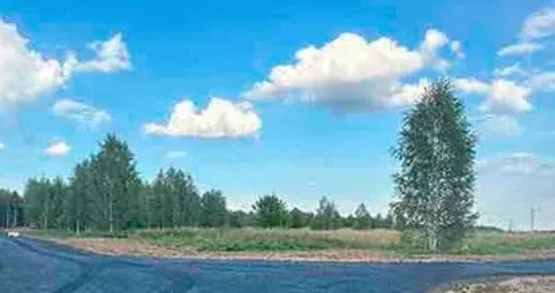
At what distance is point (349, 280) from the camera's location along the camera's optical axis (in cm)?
2136

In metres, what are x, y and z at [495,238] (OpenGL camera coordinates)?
(23.09, -10.17, -65.63)

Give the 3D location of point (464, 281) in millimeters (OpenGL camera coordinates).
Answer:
(6514, -4857, -21290)

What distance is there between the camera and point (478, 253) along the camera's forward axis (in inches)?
1568

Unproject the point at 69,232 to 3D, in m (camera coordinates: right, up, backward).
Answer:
(-28.43, -11.78, -76.21)

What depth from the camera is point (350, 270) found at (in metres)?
25.5

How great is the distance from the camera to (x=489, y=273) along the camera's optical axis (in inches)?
999

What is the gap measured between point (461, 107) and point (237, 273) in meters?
24.7

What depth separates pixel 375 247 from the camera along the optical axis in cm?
4360

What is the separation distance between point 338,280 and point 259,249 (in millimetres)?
18872

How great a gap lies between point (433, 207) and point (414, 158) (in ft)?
11.4

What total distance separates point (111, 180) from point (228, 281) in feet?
167

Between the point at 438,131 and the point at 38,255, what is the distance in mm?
26868

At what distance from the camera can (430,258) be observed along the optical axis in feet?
114

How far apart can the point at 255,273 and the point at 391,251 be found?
1749 cm

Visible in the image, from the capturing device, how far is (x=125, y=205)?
6933 centimetres

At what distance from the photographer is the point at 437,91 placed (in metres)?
42.4

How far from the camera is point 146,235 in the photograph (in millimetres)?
64275
